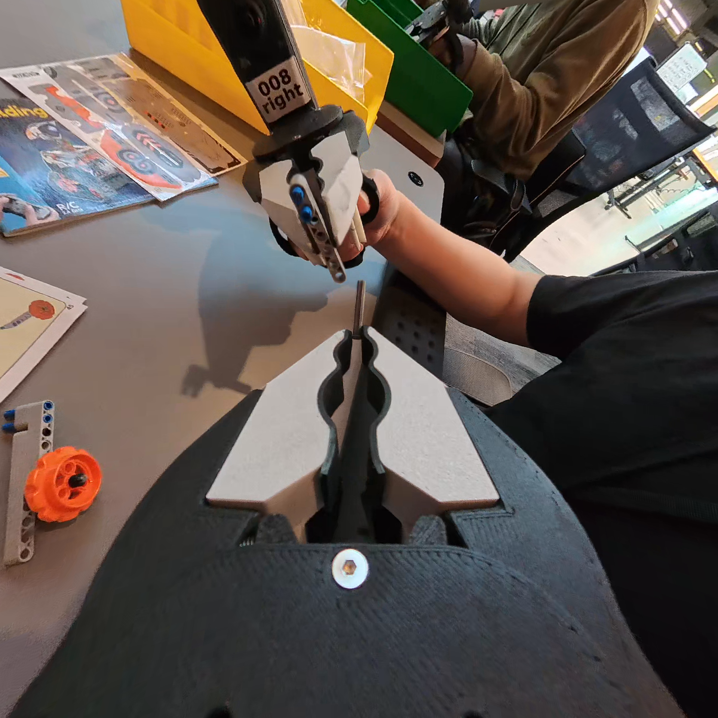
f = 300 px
> How far back is pixel (708, 11) relative to pixel (341, 325), as seen by the camera? Measure in cm. Leave out the unit.
354.6
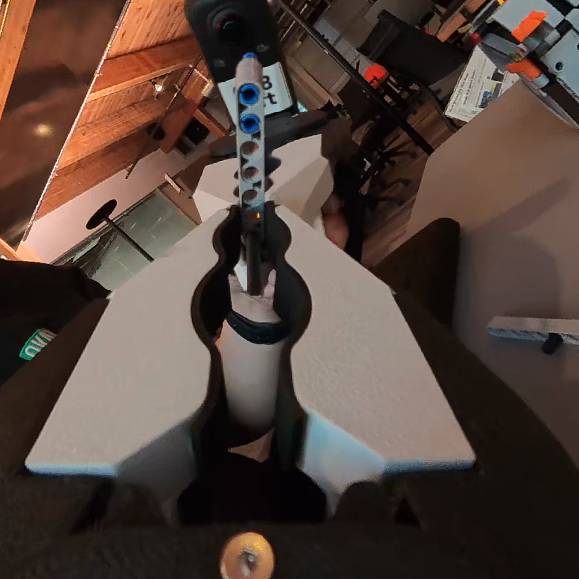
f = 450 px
> How far back is pixel (44, 63) relative to pixel (92, 489), as seen by the camera? Measure in cm. Leave out the unit.
319.6
